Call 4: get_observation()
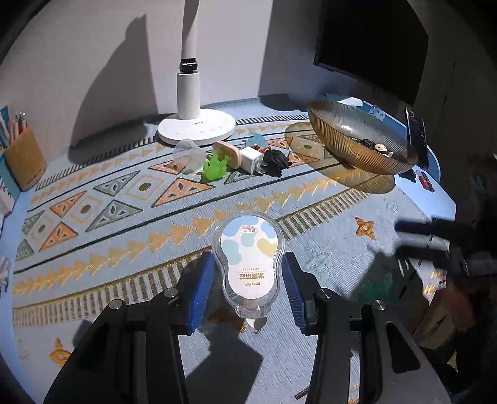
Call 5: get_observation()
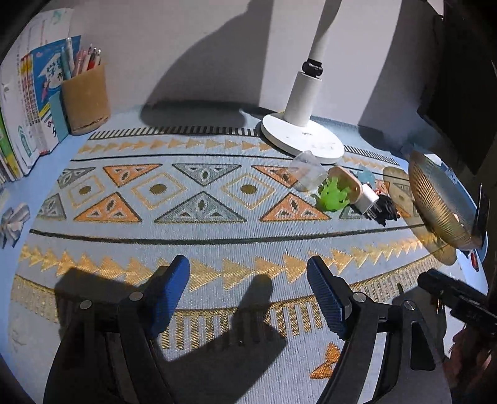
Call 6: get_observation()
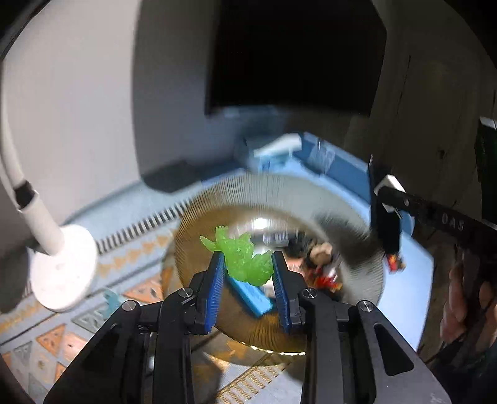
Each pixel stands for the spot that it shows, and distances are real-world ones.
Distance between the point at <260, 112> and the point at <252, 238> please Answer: 21.9 cm
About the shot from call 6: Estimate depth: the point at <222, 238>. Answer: 13.4 cm
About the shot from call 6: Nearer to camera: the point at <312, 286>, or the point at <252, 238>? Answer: The point at <312, 286>
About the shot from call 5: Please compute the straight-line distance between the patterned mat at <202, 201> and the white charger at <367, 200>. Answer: 19.8 cm
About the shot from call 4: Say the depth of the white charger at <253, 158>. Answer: 25.6 cm
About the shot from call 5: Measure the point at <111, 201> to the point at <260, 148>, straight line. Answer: 21.3 cm
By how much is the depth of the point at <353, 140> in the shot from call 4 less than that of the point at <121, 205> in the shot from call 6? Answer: 6.0 cm
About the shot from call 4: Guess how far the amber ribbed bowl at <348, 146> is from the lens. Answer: 26.1 cm
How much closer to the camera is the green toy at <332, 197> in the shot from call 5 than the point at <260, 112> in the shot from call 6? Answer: 10.3 cm
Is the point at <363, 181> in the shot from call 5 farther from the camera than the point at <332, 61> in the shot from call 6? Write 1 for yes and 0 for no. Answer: 0
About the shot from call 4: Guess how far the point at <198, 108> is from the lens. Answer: 35.1 cm
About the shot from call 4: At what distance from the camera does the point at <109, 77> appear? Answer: 25.0 cm
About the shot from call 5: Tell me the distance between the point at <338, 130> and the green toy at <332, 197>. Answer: 29.1 cm
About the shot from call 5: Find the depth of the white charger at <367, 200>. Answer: 20.6 cm
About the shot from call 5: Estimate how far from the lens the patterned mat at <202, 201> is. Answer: 18.9 cm
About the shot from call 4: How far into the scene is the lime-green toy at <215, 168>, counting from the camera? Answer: 25.1 cm
